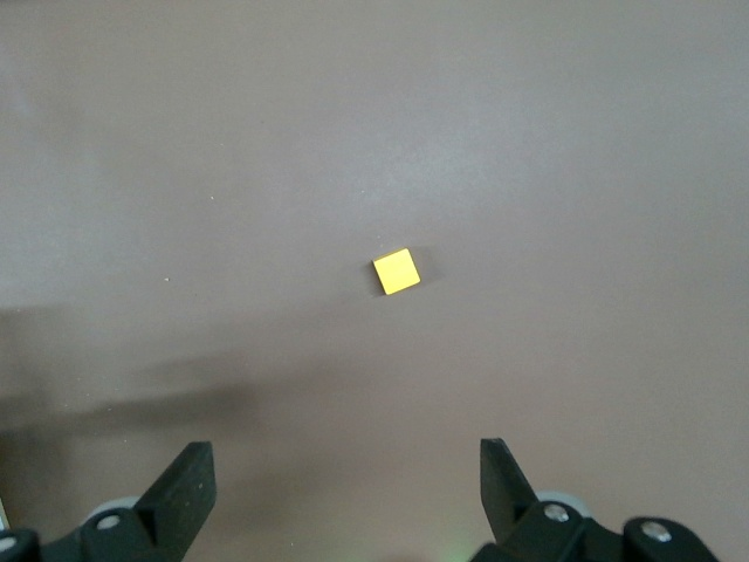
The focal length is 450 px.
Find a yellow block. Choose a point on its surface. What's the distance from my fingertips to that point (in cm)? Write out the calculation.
Where the fingertips would meet: pixel (347, 447), depth: about 16.4 cm
Yellow block: pixel (396, 269), depth: about 65.7 cm
Ahead = object depth - fingertip depth = 65.7 - 16.4 = 49.3 cm
Right of the fingertips: about 3.8 cm
Down from the fingertips: about -7.8 cm
Distance = sqrt(ahead^2 + right^2 + down^2) = sqrt(49.3^2 + 3.8^2 + (-7.8)^2) = 50.1 cm
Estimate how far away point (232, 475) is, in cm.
69.9
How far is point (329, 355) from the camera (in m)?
0.682
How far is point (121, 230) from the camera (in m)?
0.653
